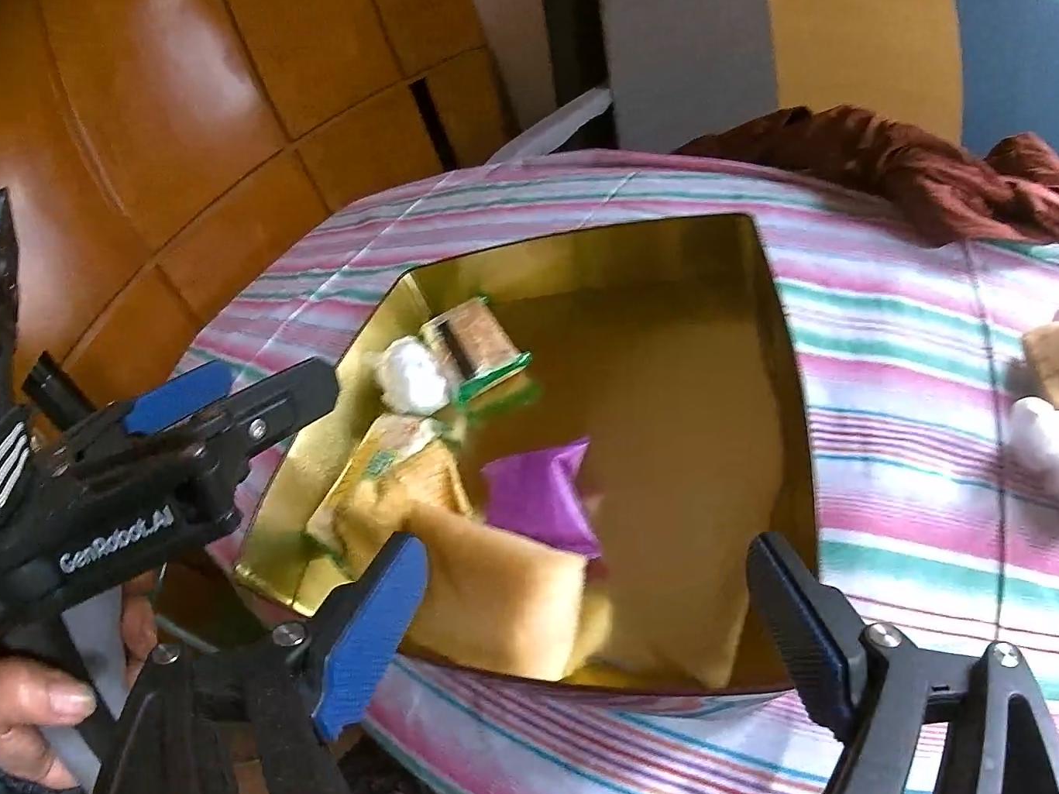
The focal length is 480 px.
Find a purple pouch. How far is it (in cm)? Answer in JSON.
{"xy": [545, 494], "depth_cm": 20.3}
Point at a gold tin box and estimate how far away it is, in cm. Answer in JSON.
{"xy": [790, 358], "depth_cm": 19.7}
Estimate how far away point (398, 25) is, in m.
0.858
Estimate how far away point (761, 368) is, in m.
0.264
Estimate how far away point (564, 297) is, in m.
0.359
